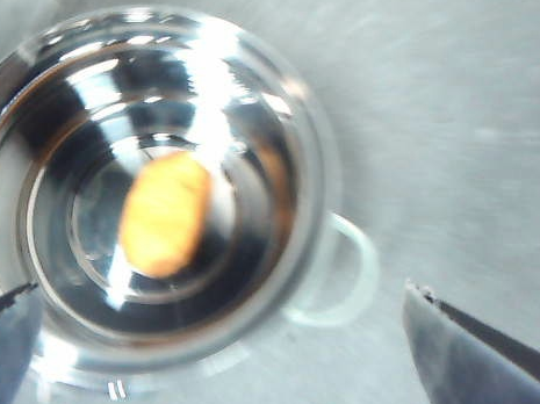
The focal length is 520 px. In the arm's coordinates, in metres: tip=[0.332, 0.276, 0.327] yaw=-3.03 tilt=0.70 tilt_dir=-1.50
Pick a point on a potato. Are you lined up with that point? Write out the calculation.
Potato: at (167, 213)
Going straight down, the gripper lands at: (218, 338)
Error right in the image: about -0.034 m
Error up in the image: about 0.079 m
Image right, in the arm's axes = (cos(yaw), sin(yaw)) = (cos(-3.03), sin(-3.03)) = (-0.994, -0.111)
Image up, in the arm's axes = (-sin(yaw), cos(yaw)) = (0.111, -0.994)
Move = error right * image right + error up * image up = -0.034 * (-0.994, -0.111) + 0.079 * (0.111, -0.994) = (0.043, -0.075) m
New position = tip + move = (0.332, 0.276) + (0.043, -0.075) = (0.375, 0.201) m
Length of the move = sqrt(0.043^2 + (-0.075)^2) = 0.086 m
Lined up (within 0.02 m)? 0.086 >= 0.02, so no
